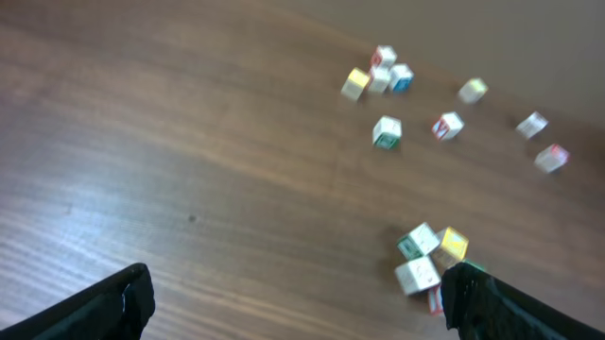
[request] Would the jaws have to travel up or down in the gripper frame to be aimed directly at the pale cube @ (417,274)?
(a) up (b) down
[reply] (b) down
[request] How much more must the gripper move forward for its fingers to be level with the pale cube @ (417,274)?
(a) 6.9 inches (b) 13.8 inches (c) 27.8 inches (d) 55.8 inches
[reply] (a) 6.9 inches
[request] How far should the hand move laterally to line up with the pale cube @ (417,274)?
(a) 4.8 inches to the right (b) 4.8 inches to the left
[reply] (a) 4.8 inches to the right
